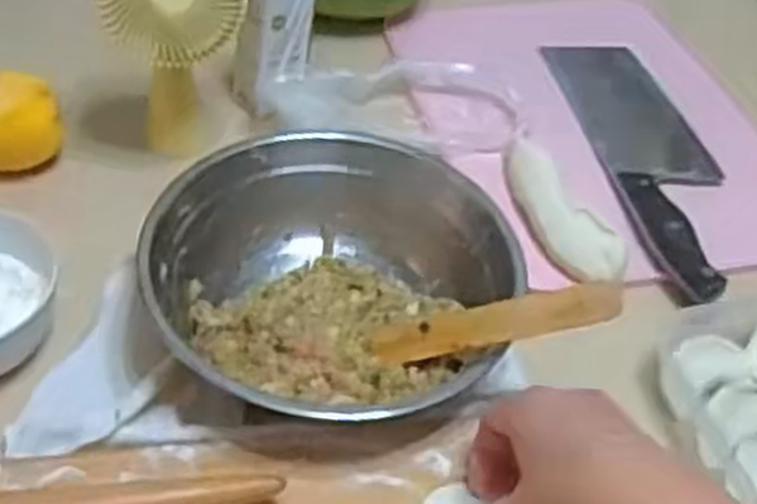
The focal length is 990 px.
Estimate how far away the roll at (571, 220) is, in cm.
65.6
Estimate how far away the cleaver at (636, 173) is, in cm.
70.4
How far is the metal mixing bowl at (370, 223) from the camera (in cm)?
54.9
